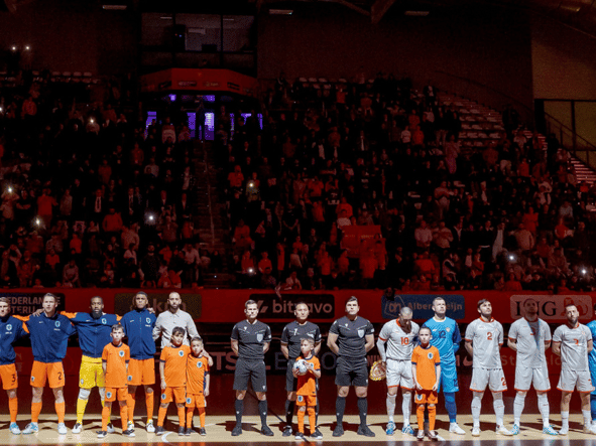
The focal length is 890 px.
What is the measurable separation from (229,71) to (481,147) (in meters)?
9.50

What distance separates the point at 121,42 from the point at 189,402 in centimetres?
2345

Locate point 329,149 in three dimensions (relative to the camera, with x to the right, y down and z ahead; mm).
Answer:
(964, -2333, 28177)

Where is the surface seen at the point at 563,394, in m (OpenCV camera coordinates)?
(4.20, 2.72, 14.65)

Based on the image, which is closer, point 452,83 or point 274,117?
point 274,117

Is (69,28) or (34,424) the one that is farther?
(69,28)

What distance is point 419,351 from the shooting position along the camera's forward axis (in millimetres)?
13709

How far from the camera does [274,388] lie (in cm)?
1956

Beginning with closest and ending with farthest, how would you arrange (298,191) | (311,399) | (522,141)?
(311,399)
(298,191)
(522,141)

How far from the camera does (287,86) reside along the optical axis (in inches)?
1299

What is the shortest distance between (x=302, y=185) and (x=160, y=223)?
4521 mm

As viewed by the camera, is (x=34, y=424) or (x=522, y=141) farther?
(x=522, y=141)

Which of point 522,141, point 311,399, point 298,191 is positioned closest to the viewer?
point 311,399

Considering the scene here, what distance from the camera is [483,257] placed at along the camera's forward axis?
82.1ft

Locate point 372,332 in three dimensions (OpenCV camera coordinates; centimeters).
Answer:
(112, 167, 1381)

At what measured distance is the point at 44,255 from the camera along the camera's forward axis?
72.4ft

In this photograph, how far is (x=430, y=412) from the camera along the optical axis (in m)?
13.2

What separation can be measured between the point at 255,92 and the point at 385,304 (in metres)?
15.7

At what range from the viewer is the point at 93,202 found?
24.2m

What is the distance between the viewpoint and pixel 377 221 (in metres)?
25.7

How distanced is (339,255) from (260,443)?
36.1 feet

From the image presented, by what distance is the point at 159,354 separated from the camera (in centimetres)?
1406

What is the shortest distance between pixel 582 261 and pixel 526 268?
2739 mm
